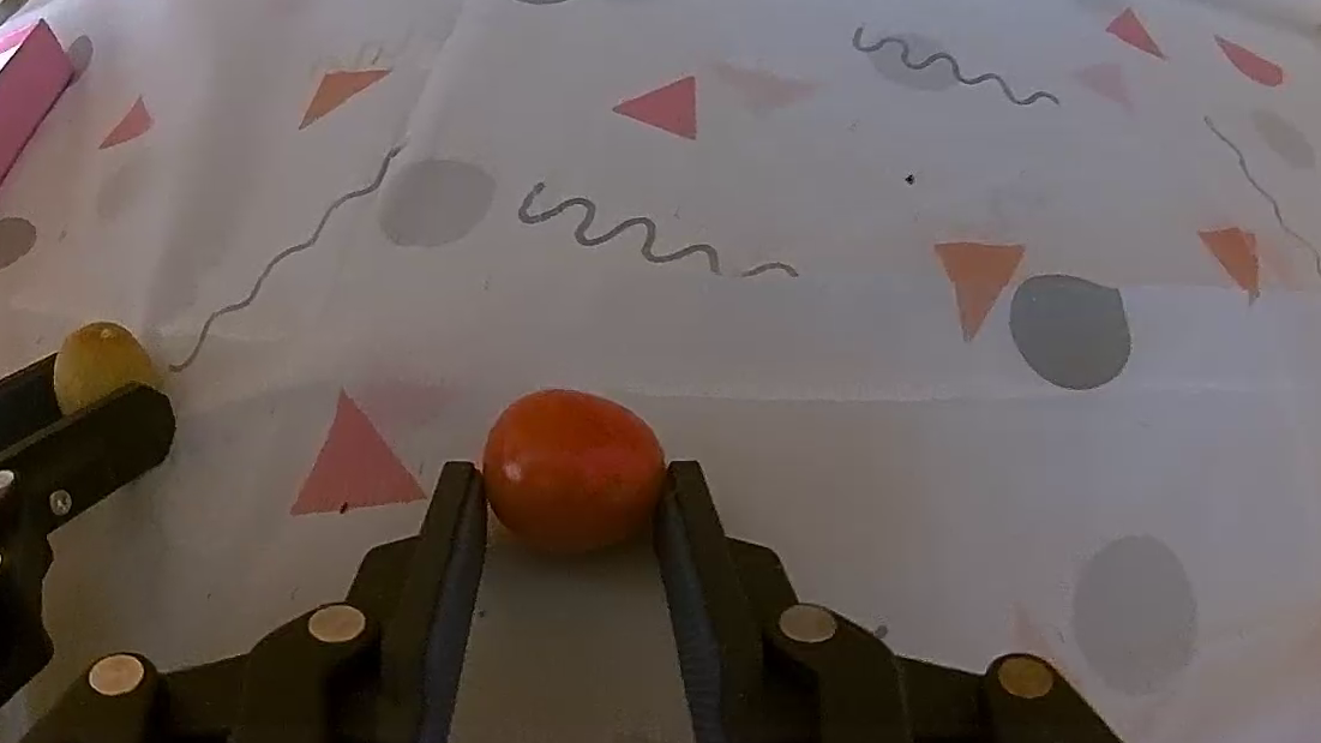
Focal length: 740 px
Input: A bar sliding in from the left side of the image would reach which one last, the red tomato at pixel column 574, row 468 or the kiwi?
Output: the red tomato
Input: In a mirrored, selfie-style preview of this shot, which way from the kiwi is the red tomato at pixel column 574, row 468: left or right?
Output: left
